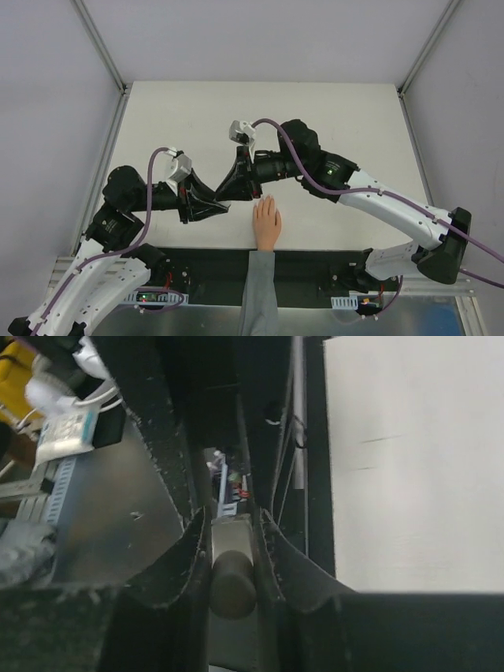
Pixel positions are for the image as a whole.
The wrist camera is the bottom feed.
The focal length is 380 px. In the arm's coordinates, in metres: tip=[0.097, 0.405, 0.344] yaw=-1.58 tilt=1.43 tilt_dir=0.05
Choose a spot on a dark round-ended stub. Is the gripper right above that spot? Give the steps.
Dark round-ended stub: at (231, 582)
Where the gripper would land: (358, 632)
Gap right in the picture ≈ 0.007 m (as if seen from straight overhead; perspective puts the point's pixel left of the landing spot)
Gap up in the picture ≈ -0.031 m (as if seen from straight overhead; perspective puts the point's pixel above the landing spot)
Picture right, in the arm's axes = (cos(yaw), sin(yaw)) = (cos(-1.58), sin(-1.58)) = (-0.009, -1.000)
Picture up, in the arm's axes = (-sin(yaw), cos(yaw)) = (1.000, -0.009)
Move = gap right × picture right + gap up × picture up = 0.007 × (-0.009, -1.000) + (-0.031) × (1.000, -0.009) = (-0.031, -0.007) m
New position = tip + move = (0.097, 0.405) + (-0.031, -0.007) = (0.066, 0.398) m
Length of the move = √((-0.031)² + (-0.007)²) = 0.032 m
Lined up (within 0.02 m)? 0.032 ≥ 0.02, so no
